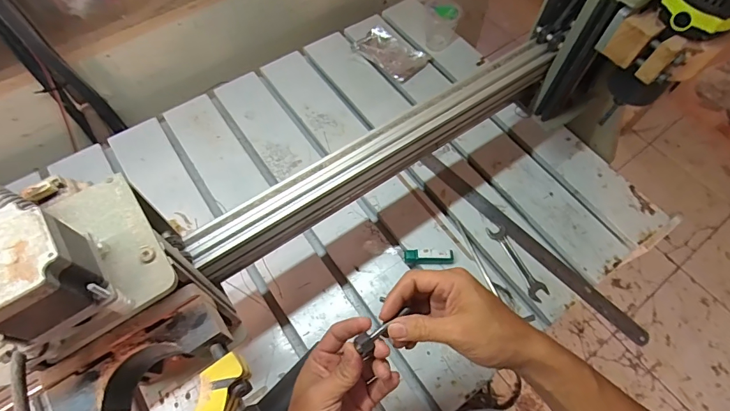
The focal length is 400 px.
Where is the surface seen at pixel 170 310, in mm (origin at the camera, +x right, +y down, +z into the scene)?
(-151, 82, 308)

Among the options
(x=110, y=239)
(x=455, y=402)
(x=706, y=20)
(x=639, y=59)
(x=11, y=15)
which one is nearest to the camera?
(x=110, y=239)

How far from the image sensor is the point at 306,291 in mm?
600

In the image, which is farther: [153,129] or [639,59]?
[153,129]

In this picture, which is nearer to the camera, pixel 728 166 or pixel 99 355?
pixel 99 355

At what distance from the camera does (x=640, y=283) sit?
1.421 m

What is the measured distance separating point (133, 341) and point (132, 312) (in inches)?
1.81

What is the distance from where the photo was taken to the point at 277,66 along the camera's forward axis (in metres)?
0.793

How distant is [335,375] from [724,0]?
509mm

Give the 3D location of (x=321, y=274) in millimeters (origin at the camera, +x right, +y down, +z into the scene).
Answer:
(-67, 107, 613)

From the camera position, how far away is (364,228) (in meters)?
0.644

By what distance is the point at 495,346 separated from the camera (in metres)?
0.340

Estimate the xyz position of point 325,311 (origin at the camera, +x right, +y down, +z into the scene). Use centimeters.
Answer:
(-5.8, 15.7, 58.5)

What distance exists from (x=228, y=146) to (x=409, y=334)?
0.501 meters

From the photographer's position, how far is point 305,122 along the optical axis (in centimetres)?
73.4

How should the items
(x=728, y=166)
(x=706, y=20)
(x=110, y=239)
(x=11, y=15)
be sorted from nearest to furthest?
1. (x=110, y=239)
2. (x=706, y=20)
3. (x=11, y=15)
4. (x=728, y=166)

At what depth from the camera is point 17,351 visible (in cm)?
22.9

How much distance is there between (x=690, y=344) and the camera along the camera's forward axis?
1.320 meters

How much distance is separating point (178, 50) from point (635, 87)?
2.837 feet

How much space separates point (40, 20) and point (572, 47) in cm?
94.6

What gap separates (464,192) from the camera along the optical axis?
681mm

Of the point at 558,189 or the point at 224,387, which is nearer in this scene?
the point at 224,387

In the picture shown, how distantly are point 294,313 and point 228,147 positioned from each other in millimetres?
321
